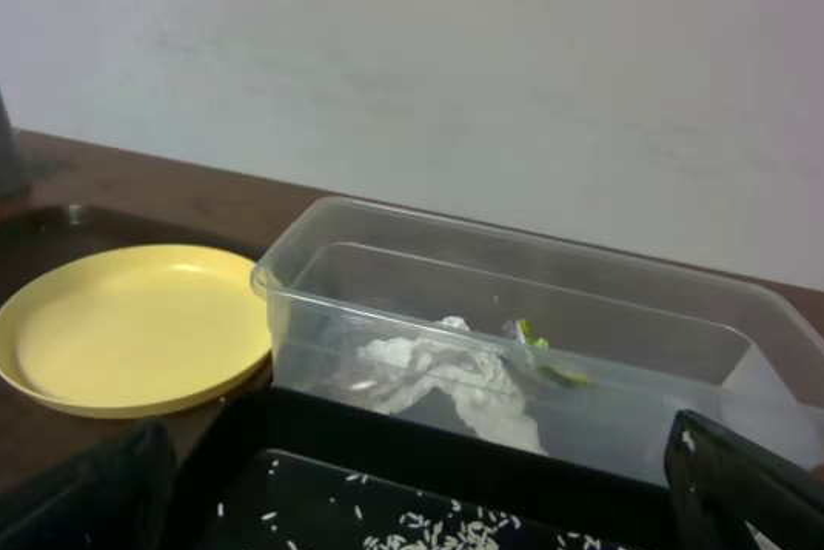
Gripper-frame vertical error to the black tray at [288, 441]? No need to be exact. 13 cm down
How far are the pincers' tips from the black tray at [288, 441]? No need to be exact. Roughly 21 cm
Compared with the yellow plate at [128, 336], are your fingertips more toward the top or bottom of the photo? Bottom
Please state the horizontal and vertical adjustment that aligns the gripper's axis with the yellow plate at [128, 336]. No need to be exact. 20 cm left and 11 cm down
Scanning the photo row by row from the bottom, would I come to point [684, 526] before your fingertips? Yes
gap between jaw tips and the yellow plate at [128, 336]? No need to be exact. Roughly 32 cm
